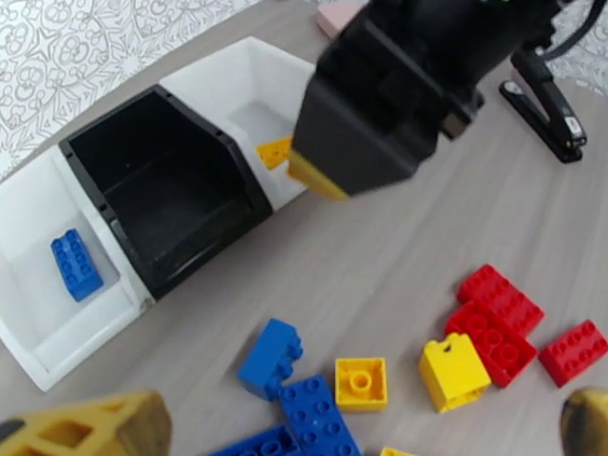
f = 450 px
**Would taping a card over the left half of the image leave the blue brick at pixel (74,264) mostly uncovered?**
no

**If I crop the image to keep only what lies right of the gripper, will the blue brick at pixel (74,264) still be in the crop?**
no

**Would tapping the black bin at pixel (174,183) from the left move it closer to the middle of the image?**
yes

